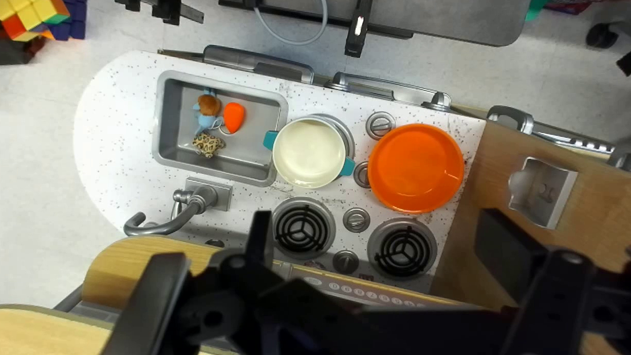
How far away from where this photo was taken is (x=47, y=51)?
1.306m

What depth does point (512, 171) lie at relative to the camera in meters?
0.534

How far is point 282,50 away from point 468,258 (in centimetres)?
85.8

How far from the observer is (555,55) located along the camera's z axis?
1118 millimetres

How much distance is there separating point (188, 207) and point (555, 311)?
592 millimetres

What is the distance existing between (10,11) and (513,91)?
1.503m

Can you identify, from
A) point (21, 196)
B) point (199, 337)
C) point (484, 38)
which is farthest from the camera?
point (21, 196)

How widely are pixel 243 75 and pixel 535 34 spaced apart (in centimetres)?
90.6

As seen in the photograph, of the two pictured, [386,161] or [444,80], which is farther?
[444,80]

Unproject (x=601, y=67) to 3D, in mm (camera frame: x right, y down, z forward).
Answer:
(842, -324, 1121)

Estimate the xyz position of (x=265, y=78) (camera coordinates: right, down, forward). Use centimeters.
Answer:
(-9.1, -18.2, 69.1)

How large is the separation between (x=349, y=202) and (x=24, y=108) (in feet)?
4.352

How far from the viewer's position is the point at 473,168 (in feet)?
2.195

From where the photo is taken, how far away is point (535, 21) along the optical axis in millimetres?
1098

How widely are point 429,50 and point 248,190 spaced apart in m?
0.736

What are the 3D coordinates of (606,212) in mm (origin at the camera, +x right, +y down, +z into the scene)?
(276, 33, 361)

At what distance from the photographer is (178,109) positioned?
0.751 metres

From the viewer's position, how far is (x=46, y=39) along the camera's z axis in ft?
4.212

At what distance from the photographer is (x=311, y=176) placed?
689 mm

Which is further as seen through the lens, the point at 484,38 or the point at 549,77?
the point at 549,77

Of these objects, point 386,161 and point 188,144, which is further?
point 188,144

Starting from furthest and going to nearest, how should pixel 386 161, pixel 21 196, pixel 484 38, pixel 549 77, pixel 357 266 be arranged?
pixel 21 196 > pixel 549 77 > pixel 357 266 > pixel 386 161 > pixel 484 38

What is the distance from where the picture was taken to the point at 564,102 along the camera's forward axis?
3.785 ft
